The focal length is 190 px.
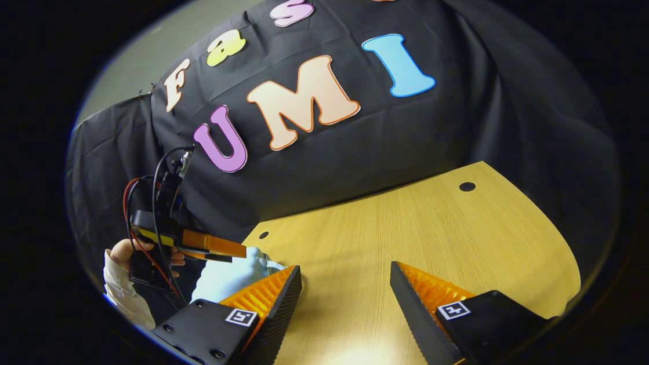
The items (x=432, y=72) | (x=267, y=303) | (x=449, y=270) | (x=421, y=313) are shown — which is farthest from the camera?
(x=432, y=72)

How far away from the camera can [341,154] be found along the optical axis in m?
0.657

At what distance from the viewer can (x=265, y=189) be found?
77.4cm

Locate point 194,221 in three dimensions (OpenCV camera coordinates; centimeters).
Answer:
(-80.8, 25.1, 91.3)

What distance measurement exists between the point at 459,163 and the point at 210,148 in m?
1.063

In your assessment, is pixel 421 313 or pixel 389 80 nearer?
pixel 421 313

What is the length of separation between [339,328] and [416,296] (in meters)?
0.321

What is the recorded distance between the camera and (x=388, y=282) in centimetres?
33.8

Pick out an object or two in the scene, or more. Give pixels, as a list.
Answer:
- suitcase (226,276)
- light sleeve (124,297)

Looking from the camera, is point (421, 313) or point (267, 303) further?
point (267, 303)

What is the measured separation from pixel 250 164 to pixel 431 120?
71.8 centimetres

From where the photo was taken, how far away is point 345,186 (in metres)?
0.711

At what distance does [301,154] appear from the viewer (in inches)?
26.77

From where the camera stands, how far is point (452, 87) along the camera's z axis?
0.479m

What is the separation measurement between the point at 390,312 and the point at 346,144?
0.579 metres

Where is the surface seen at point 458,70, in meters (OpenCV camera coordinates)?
(0.490, -0.500, 0.443)

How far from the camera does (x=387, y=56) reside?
489mm

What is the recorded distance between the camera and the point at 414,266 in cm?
34.2
